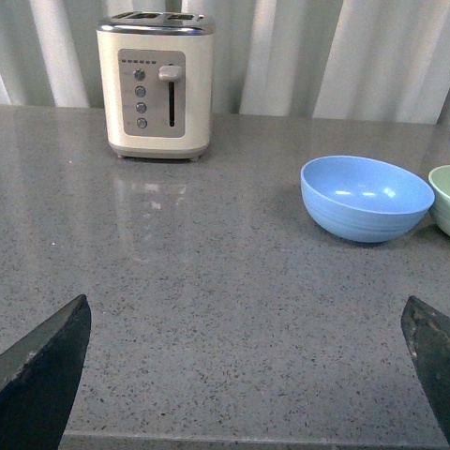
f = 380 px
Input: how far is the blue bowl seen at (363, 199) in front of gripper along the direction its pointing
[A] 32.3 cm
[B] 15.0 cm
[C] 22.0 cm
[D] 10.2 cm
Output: [A] 32.3 cm
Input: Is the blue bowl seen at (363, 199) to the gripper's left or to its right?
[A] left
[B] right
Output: [B] right
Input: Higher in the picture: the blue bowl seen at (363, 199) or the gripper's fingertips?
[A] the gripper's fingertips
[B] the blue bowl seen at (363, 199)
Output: [B] the blue bowl seen at (363, 199)
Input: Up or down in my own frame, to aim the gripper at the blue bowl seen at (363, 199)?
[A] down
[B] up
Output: [A] down
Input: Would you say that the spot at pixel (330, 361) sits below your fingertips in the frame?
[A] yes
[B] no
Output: [A] yes
